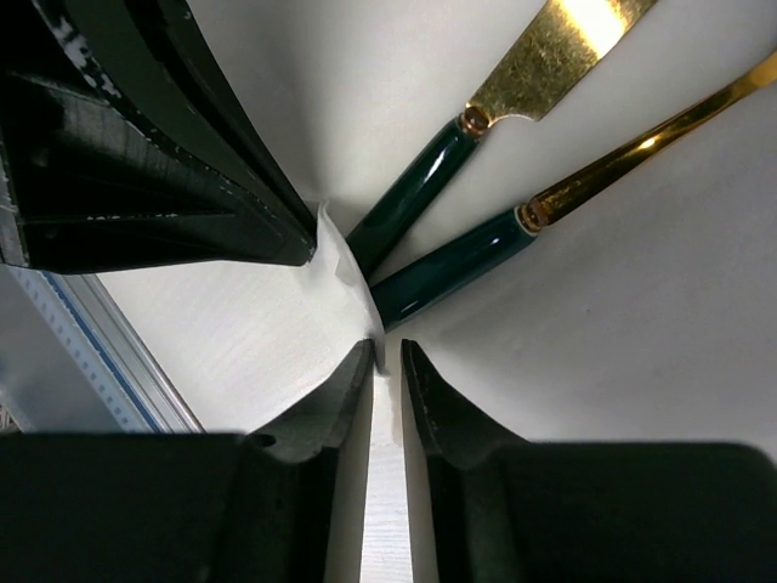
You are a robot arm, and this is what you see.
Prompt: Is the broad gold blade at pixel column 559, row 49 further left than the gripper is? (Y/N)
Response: N

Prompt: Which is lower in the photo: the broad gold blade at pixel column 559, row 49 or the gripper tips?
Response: the gripper tips

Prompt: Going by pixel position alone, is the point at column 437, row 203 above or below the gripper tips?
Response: above

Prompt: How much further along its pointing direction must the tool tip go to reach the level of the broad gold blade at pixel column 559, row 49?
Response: 0.9in

